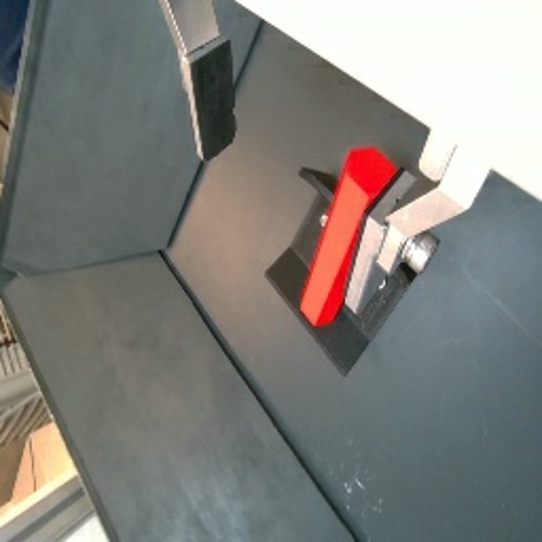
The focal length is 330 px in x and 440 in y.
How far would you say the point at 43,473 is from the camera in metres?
2.30

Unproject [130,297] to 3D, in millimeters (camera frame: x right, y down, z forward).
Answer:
(-195, 29, 477)

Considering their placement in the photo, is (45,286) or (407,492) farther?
(45,286)

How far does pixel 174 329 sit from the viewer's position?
18.13 inches

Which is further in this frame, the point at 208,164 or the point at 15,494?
the point at 15,494

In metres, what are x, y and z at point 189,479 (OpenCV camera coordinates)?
(-0.091, 0.189, 0.396)

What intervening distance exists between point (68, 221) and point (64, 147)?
3.24 inches

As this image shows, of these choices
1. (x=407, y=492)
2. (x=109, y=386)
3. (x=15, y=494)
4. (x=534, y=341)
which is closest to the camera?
(x=534, y=341)

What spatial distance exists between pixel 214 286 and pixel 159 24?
0.25m

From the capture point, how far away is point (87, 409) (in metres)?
0.42

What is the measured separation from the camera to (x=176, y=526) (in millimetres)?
380

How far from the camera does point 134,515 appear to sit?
1.259 feet

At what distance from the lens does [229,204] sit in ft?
1.42

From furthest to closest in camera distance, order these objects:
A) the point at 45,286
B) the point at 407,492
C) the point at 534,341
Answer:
1. the point at 45,286
2. the point at 407,492
3. the point at 534,341

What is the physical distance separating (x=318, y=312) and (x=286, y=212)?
0.11 meters

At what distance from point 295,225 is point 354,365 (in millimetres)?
136

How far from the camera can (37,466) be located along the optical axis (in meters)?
2.35

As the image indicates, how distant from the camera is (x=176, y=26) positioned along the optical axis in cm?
13.3

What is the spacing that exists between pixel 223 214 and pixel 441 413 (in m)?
0.30

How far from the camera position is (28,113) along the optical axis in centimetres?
39.9

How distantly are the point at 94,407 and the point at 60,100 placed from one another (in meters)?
0.29

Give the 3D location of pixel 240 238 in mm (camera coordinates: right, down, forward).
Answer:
(-32, -32, 429)

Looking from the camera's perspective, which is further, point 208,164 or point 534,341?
point 208,164
